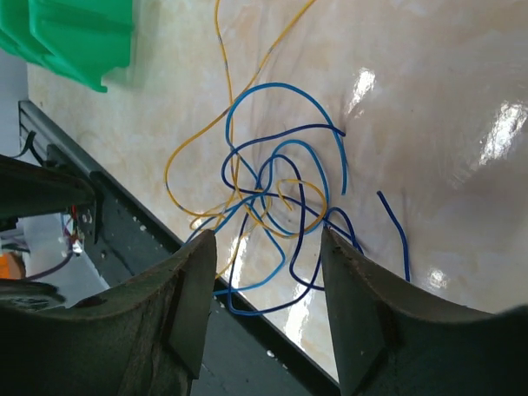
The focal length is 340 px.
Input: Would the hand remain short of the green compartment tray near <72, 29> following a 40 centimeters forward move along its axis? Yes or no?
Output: No
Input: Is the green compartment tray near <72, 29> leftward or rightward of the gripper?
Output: Left
